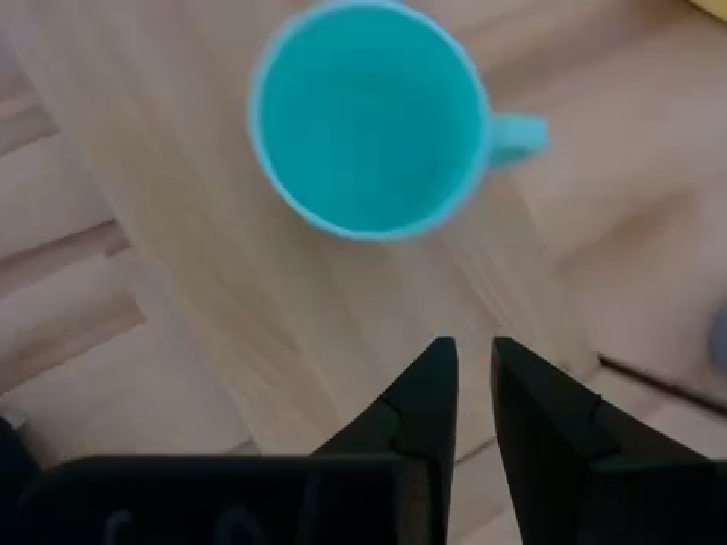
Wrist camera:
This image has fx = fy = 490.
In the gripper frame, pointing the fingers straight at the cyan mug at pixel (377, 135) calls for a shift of 4 cm left and 4 cm up.
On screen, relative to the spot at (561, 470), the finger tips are higher.
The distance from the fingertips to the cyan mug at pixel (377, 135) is 18 cm.
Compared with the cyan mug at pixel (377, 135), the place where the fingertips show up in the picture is lower.
